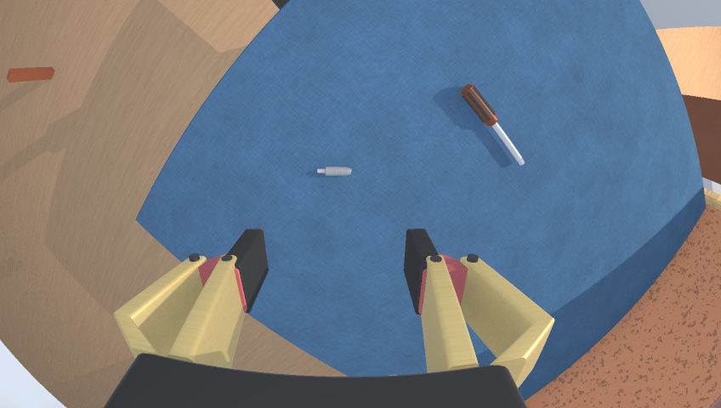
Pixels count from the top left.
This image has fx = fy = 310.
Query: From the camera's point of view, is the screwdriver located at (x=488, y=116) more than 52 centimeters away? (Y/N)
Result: N
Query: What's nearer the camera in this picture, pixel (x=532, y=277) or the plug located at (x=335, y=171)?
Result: the plug located at (x=335, y=171)
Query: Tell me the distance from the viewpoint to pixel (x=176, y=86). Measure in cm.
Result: approximately 92.0 centimeters
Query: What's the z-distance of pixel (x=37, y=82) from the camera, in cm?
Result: approximately 82.8 centimeters
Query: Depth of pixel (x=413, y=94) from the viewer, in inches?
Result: approximately 14.3 inches
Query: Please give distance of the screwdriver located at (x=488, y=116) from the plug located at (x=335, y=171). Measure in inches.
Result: approximately 8.1 inches
